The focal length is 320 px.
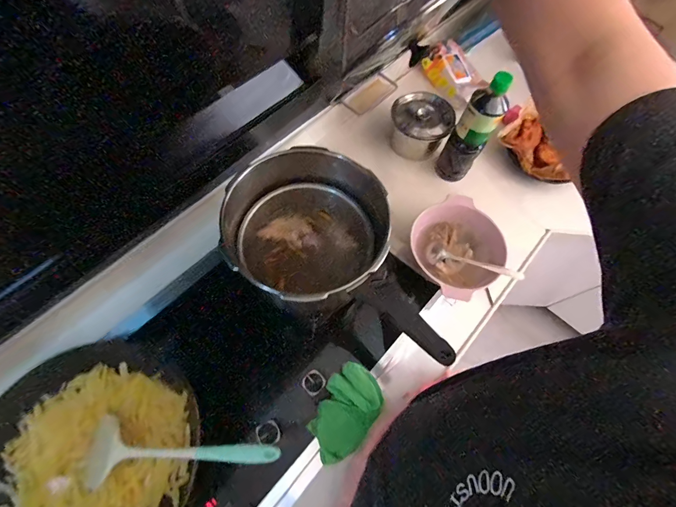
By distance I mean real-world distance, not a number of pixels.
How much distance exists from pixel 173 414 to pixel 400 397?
14.33 inches

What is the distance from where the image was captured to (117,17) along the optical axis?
59.9 centimetres

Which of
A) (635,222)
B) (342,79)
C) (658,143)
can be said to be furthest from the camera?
(342,79)

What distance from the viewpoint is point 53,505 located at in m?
0.433

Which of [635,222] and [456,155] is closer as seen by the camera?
[635,222]

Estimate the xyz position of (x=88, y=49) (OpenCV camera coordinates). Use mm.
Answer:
(-458, -375, 594)

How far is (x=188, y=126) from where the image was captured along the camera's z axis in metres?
0.738

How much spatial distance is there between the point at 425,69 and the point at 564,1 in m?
0.663

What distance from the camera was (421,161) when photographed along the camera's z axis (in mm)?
839

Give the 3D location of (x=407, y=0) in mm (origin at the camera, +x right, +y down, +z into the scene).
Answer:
(130, -473, 606)

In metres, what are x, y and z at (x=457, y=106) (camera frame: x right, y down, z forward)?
(0.315, -0.389, 0.858)

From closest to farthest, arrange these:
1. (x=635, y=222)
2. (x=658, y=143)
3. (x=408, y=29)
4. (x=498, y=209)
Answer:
(x=658, y=143) → (x=635, y=222) → (x=408, y=29) → (x=498, y=209)

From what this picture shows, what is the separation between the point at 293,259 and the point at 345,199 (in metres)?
0.141

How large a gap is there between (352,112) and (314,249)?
0.419 meters

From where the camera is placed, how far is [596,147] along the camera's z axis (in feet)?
0.870

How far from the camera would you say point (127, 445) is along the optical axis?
43.5 cm

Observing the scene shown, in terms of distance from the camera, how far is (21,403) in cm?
46.9

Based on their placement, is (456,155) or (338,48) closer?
(338,48)

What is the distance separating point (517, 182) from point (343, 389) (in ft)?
2.150

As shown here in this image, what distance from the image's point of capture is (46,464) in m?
0.452

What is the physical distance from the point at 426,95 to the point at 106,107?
0.705m

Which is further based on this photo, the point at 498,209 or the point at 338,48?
the point at 498,209

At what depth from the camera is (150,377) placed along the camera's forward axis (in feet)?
1.664
